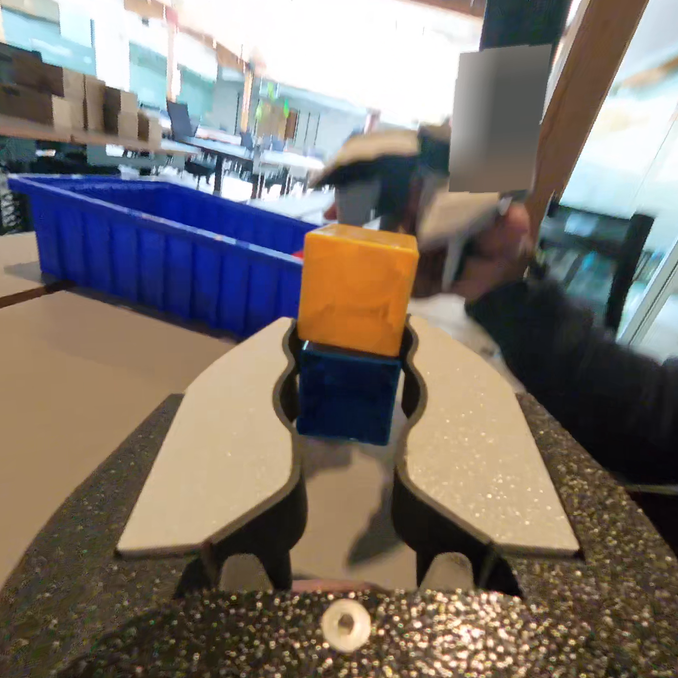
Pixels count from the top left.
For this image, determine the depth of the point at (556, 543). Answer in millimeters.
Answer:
59 mm
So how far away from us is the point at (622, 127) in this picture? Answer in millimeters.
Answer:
3762 mm
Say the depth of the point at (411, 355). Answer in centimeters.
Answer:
10.4 cm
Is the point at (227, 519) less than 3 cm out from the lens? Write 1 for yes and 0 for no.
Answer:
0
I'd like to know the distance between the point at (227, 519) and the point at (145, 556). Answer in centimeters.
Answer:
1.3 cm
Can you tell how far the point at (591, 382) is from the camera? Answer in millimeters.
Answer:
376 mm
